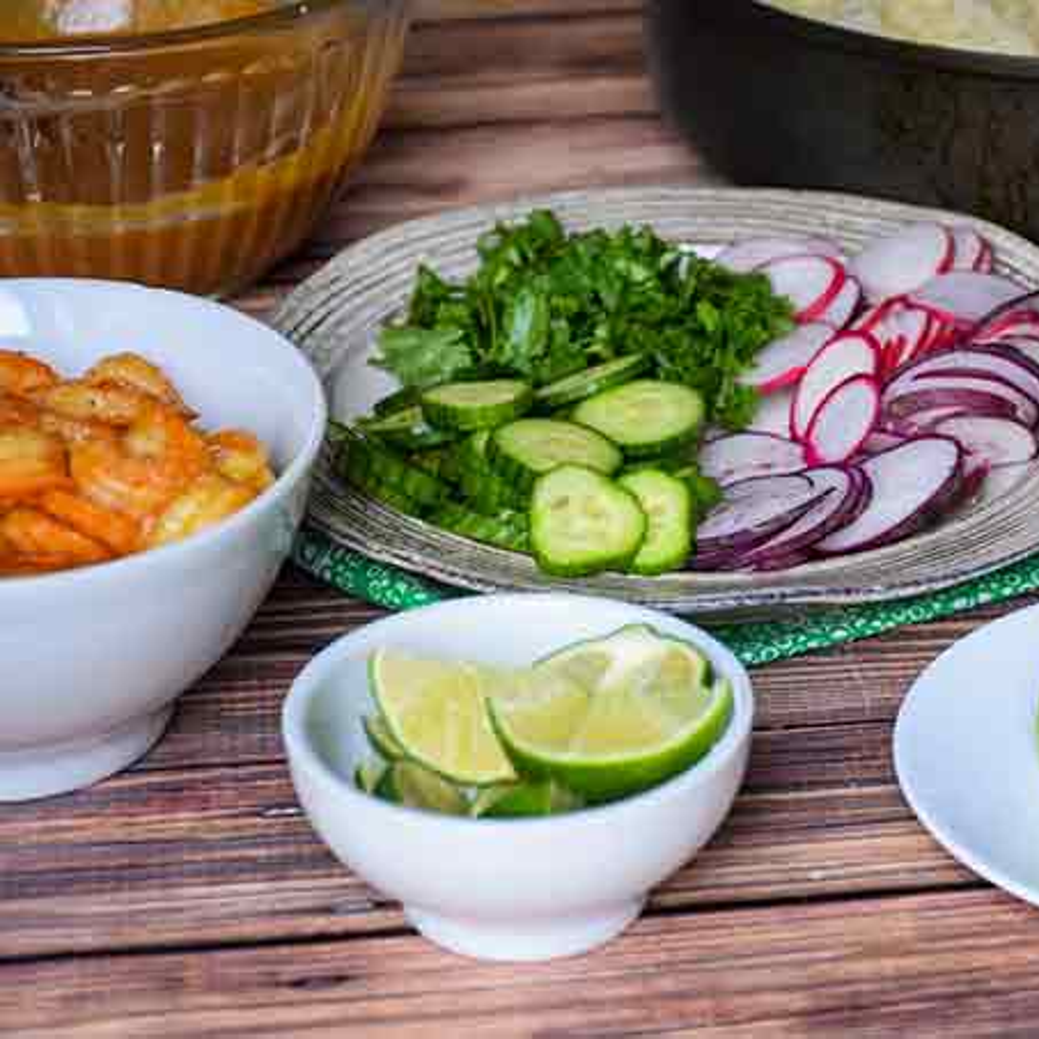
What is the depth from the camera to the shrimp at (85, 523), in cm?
86.3
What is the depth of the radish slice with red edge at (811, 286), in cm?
111.2
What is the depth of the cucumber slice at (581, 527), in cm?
95.8
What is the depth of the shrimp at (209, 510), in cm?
86.2
